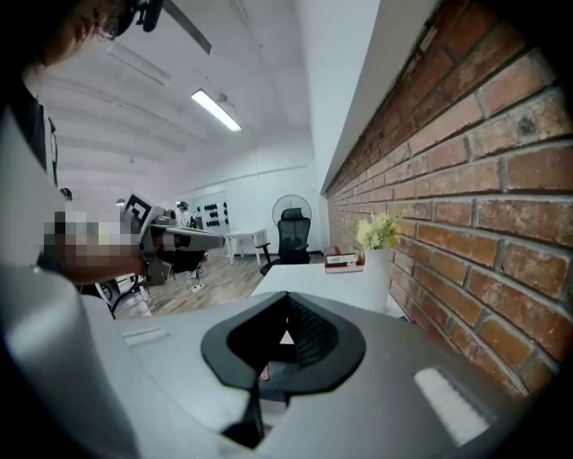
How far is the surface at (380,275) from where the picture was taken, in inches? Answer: Its depth is about 13.2 inches.
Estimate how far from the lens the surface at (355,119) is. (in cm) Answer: It's about 39.9 centimeters away.
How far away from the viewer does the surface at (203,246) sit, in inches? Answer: Roughly 8.4 inches.
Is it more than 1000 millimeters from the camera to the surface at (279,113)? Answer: Yes
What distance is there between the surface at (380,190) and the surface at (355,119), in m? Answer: Approximately 0.306 meters.
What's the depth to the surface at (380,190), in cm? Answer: The camera is 51.2 centimeters from the surface at (380,190).
